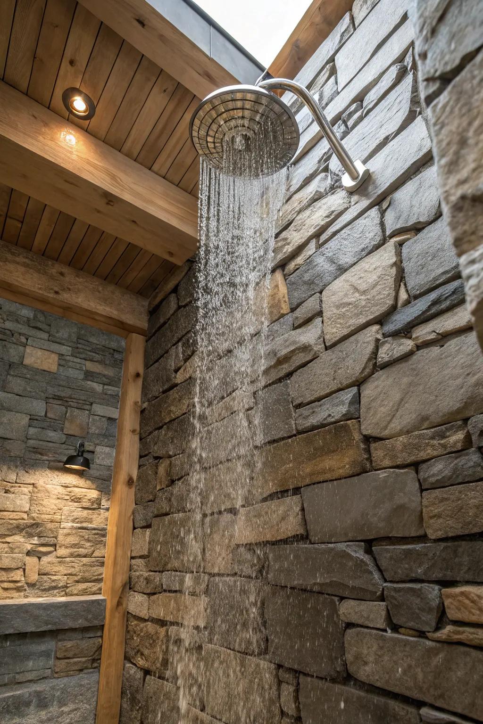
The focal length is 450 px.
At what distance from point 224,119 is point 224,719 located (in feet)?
6.09

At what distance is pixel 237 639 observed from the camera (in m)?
1.42

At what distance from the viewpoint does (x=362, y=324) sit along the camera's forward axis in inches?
50.1

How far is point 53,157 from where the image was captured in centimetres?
175

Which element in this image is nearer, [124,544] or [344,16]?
[344,16]

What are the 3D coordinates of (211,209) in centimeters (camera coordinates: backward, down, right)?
(-212, -72, -14)

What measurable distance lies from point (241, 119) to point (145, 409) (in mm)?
1565

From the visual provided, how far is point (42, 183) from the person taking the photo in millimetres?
1845

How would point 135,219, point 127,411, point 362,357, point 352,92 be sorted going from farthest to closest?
point 127,411 > point 135,219 > point 352,92 > point 362,357

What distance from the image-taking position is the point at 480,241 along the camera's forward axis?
414 millimetres

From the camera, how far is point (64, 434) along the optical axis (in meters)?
3.29

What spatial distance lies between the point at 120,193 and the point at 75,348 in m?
1.87

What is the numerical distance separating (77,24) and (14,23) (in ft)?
0.68

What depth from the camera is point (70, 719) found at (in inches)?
80.4

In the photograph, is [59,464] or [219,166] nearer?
[219,166]

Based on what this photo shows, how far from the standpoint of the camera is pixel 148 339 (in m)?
2.67

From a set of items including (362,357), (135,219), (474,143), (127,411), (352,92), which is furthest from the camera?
(127,411)

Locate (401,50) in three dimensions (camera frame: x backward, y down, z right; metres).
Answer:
(-1.38, -0.95, 0.49)

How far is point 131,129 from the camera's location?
1.90 meters

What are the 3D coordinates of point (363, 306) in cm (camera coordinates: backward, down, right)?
(-128, -16, 35)

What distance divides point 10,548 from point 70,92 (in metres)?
2.59

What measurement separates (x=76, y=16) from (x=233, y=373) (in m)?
1.36

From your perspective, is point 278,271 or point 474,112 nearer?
point 474,112
